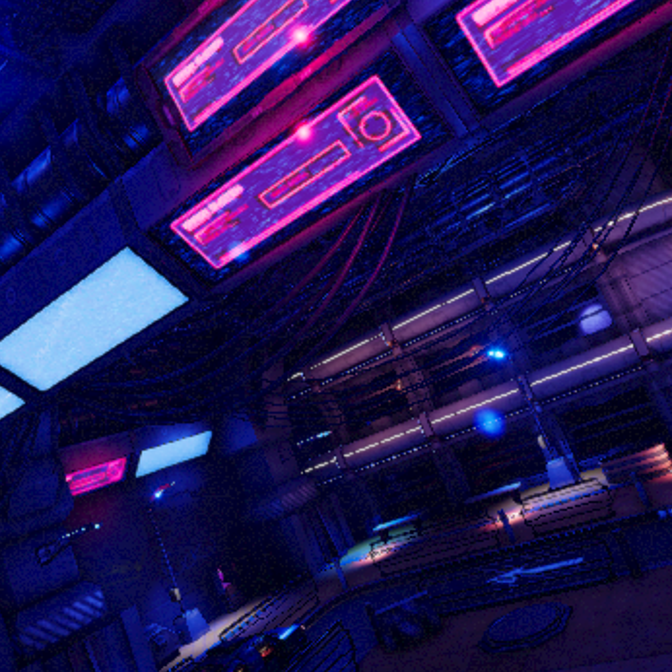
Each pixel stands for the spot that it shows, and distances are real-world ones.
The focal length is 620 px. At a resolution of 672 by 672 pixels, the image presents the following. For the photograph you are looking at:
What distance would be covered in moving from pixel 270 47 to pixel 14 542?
17.7m

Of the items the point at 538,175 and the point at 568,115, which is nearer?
the point at 538,175

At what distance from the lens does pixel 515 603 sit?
15277 mm

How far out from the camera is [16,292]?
1117 centimetres

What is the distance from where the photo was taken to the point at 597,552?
16.9 metres

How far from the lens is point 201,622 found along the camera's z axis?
83.9 ft

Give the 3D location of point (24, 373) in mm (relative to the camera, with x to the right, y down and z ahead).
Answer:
(-6126, 726, 12344)

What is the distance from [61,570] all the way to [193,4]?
1790 cm

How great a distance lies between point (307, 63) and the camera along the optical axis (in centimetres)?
748

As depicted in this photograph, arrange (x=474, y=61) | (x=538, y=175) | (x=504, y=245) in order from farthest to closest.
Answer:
1. (x=504, y=245)
2. (x=538, y=175)
3. (x=474, y=61)

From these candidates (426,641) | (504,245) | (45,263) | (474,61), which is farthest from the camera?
(504,245)

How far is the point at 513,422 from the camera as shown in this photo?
90.9ft

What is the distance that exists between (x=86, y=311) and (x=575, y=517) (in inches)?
653

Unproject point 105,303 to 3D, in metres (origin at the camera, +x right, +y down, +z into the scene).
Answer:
(-3.96, -0.57, 10.77)

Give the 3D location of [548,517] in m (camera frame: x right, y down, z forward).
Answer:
(7.39, 6.27, 21.59)

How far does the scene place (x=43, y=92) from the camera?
1012 centimetres

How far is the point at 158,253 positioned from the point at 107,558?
62.3 feet

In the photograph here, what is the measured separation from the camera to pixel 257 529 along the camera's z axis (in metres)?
29.7

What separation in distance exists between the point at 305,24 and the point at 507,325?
21518 mm

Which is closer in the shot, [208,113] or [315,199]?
[208,113]

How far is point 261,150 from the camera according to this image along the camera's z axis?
842cm

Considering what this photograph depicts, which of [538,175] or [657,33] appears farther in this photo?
[538,175]

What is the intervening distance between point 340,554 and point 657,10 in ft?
87.8
